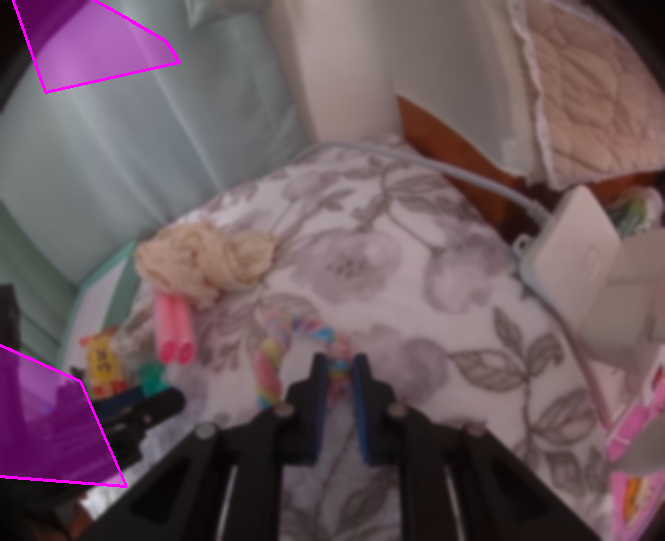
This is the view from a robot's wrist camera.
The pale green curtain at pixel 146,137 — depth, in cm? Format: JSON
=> {"value_cm": 18.8}
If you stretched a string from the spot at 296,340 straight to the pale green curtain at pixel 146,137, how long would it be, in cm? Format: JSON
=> {"value_cm": 28.2}
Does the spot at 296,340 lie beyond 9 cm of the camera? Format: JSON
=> {"value": true}
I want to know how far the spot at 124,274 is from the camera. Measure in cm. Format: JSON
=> {"value_cm": 23.6}
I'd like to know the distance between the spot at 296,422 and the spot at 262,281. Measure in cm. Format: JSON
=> {"value_cm": 12.9}
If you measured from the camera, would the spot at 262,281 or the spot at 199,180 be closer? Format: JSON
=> {"value": "spot at 262,281"}
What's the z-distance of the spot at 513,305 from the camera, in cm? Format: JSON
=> {"value_cm": 11.8}
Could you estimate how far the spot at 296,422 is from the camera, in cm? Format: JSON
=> {"value_cm": 7.4}
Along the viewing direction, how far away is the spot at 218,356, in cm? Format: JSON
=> {"value_cm": 16.0}
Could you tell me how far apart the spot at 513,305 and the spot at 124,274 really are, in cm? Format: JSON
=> {"value_cm": 38.2}
